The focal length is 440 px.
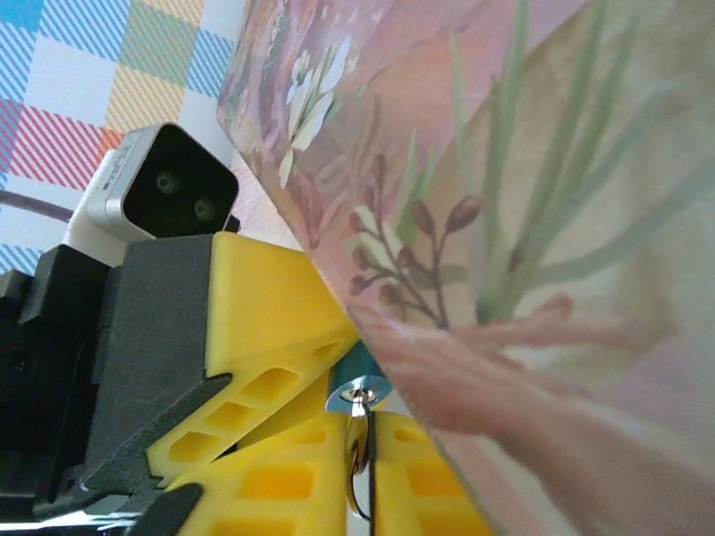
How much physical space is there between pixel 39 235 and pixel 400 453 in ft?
2.115

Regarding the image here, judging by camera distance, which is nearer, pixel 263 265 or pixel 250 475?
pixel 250 475

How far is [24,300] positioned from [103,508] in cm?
5.9

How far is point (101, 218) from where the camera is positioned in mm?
144

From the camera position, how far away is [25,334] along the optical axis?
0.347ft

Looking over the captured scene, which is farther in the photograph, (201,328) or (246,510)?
(201,328)

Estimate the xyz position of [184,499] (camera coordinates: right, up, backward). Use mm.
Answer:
(-23, -32, -60)

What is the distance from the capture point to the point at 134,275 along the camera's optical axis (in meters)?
0.105

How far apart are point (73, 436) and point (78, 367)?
0.017 metres

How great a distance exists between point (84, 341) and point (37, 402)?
0.018m

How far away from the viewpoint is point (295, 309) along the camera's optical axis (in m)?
0.092

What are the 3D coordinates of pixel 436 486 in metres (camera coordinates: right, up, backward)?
(0.013, -0.032, -0.065)

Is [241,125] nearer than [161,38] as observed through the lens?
Yes

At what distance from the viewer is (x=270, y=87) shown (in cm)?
11.7

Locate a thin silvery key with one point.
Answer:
(355, 452)

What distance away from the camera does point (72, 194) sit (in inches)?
22.54

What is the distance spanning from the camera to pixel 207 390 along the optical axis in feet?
0.272

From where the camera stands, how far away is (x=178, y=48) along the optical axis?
608 mm
